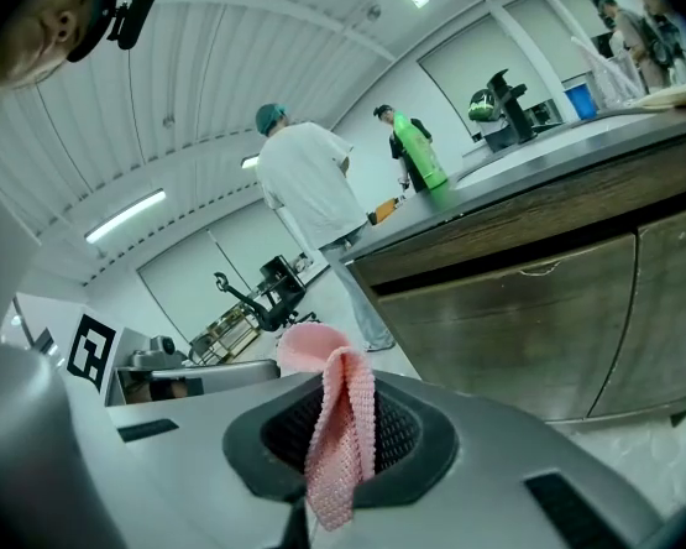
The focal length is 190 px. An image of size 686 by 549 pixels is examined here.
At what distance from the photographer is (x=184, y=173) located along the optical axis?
218.5 centimetres

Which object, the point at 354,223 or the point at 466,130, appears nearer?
the point at 354,223

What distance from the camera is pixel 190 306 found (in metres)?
3.198

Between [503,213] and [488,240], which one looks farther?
[488,240]

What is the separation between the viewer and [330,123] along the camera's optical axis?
3.347 m

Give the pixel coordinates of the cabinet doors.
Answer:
(543,320)

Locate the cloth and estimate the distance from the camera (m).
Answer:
[339, 437], 0.079 m

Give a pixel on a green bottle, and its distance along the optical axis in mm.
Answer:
[418, 151], 415 mm

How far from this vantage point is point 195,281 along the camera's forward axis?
10.903 feet

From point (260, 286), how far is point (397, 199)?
350.2 centimetres

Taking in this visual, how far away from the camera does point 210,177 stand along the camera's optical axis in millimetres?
2771

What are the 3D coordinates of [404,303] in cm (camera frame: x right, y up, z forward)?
(10.1, -4.8, 29.6)

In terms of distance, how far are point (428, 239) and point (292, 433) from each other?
22.6 centimetres

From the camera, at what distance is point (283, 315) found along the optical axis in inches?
78.67

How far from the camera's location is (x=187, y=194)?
2669mm

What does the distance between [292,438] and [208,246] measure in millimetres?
4601

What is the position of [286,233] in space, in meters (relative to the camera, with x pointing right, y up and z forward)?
(-1.467, 1.072, 4.671)

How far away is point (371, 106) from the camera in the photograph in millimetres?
2874

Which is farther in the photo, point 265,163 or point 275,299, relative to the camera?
point 275,299

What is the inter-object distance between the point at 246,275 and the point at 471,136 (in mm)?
5120
